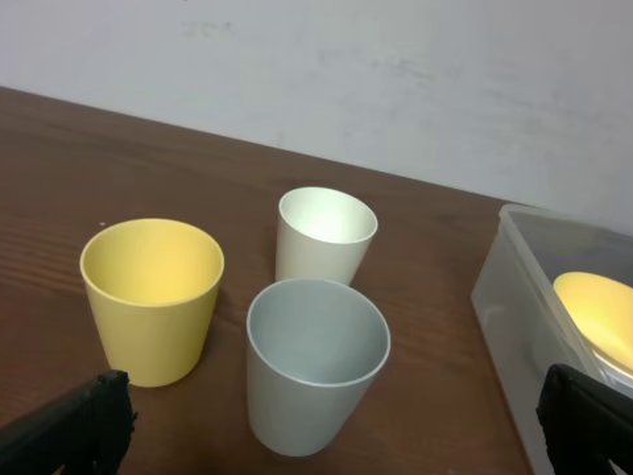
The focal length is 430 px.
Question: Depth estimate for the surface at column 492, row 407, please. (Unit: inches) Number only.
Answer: 12.2

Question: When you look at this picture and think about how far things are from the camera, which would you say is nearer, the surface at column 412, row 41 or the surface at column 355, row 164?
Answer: surface at column 412, row 41

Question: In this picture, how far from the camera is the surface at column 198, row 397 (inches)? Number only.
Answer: 10.6

